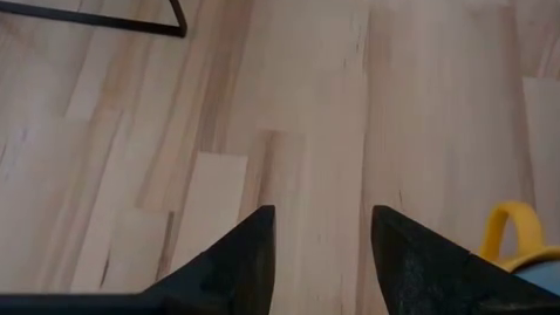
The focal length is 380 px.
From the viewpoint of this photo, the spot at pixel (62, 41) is 35.6 cm away.
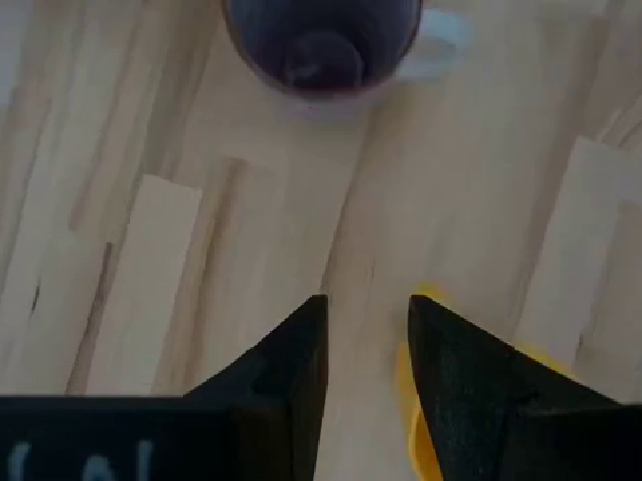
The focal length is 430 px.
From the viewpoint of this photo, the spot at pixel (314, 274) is 29.4 cm away.
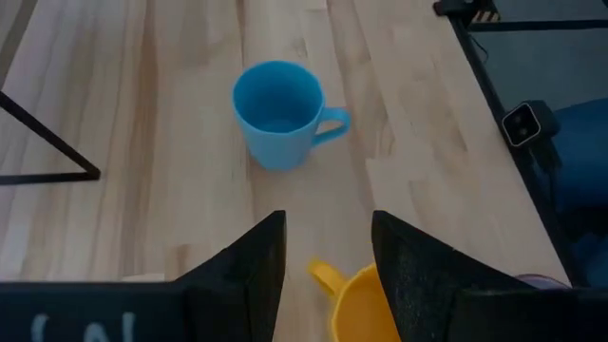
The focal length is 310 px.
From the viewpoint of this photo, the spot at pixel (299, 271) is 32.0 cm away.
